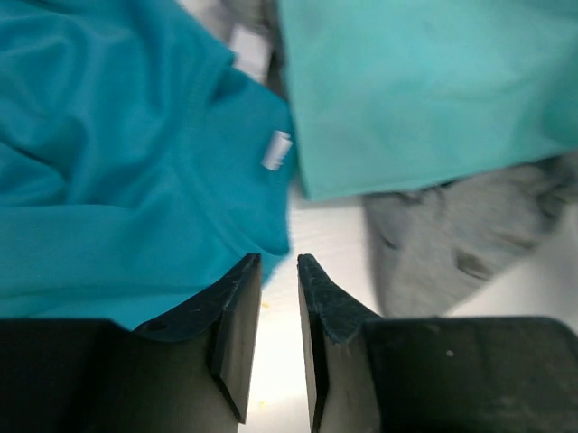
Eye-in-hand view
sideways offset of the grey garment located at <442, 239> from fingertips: 13.4 cm right
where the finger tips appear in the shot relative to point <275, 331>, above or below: above
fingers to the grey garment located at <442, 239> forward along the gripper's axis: 9.3 cm
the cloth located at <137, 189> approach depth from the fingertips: 6.7 cm
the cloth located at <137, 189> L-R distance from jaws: 8.7 cm left
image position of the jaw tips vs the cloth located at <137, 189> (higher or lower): lower
